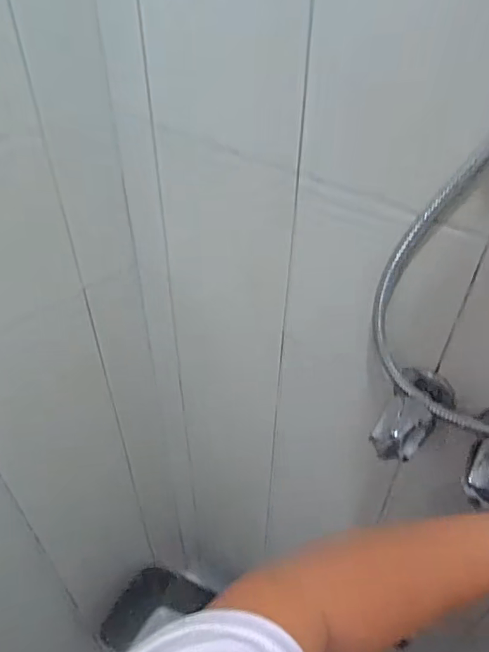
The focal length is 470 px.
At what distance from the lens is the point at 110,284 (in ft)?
2.381

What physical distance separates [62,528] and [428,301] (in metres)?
0.730

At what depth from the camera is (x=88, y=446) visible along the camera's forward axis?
31.60 inches

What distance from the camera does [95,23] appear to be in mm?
570

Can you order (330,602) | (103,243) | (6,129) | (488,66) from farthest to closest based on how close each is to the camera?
(103,243), (6,129), (488,66), (330,602)

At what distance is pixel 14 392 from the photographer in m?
0.661

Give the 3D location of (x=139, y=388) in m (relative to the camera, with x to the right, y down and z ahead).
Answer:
(-0.181, 0.119, 0.850)

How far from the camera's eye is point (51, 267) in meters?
0.646

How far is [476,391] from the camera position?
0.488 metres

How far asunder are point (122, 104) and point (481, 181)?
1.383ft

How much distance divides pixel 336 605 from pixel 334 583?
0.015 m

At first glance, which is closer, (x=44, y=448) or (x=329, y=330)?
(x=329, y=330)

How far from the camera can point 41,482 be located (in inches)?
29.24

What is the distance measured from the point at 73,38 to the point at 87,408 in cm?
48.2

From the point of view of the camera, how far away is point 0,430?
0.660 meters

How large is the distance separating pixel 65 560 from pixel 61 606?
0.079 metres

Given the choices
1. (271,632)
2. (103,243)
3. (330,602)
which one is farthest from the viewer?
(103,243)

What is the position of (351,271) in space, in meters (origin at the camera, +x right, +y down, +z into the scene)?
(0.119, -0.055, 0.521)

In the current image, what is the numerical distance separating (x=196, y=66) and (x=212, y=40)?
0.095 ft

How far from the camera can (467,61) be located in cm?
37.6

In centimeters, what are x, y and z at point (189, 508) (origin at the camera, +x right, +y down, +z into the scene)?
(-12.4, 43.0, 106.2)

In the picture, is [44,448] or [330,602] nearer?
[330,602]
